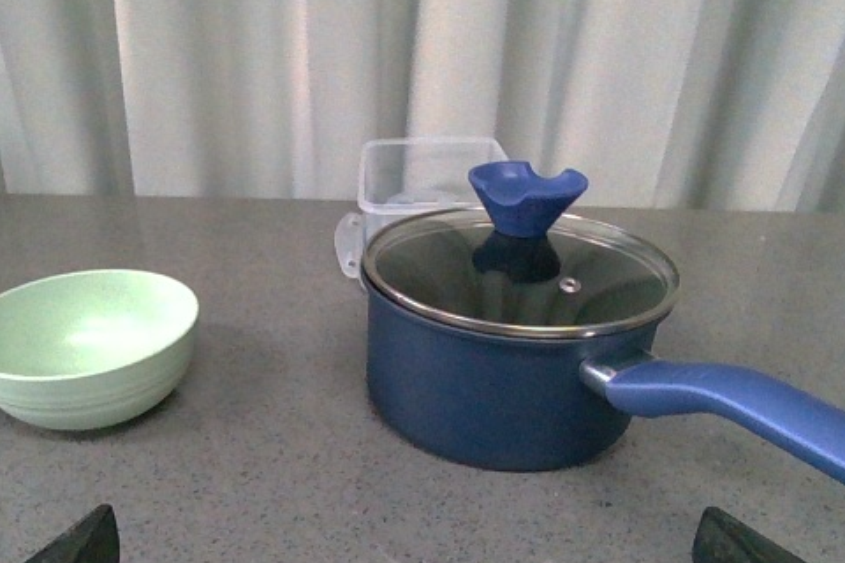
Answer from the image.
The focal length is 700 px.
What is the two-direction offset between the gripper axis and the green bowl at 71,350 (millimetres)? 180 mm left / 148 mm down
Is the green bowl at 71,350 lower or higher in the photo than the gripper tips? higher
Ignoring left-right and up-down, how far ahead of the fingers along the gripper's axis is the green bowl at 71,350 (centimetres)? 32.2 cm
